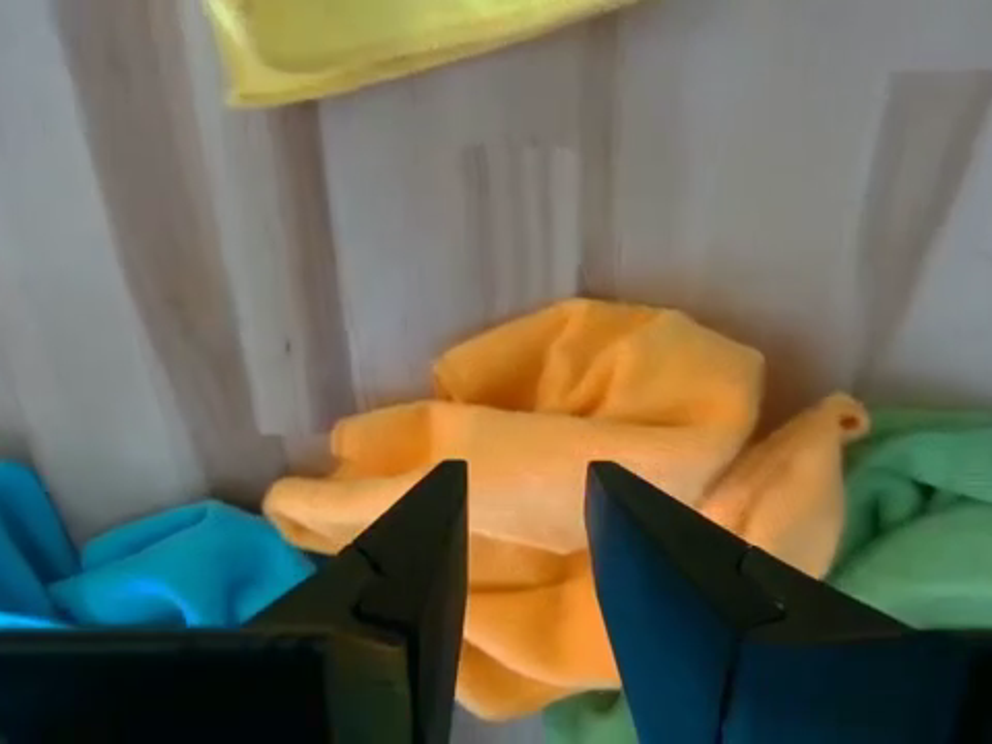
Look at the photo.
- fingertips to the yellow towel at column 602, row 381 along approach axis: 0.107 metres
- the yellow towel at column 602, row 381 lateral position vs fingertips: 0.030 metres to the right
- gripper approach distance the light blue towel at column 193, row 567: 0.141 metres
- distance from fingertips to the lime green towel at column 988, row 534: 0.213 metres
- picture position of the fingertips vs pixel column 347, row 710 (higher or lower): higher
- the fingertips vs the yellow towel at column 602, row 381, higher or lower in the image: lower
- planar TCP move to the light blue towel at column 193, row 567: 0.130 metres to the left / 0.116 metres down
